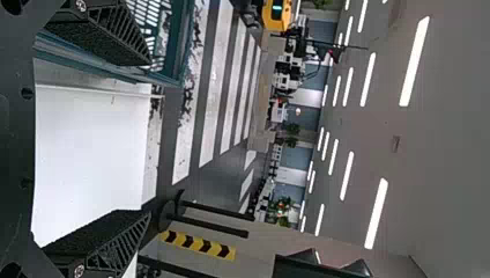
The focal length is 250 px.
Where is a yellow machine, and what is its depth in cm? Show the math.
Position in the image: (273, 24)
Endpoints: (262, 15), (290, 15)
Size in the image = 290 - 262 = 28 px
Physical size ≈ 48.1 cm
Distance from the camera = focal length × physical size / size in the image = 250 × 48.1 / 28 = 429.5 cm
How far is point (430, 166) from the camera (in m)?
2.780
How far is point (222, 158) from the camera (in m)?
4.501
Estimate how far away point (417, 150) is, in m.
3.127
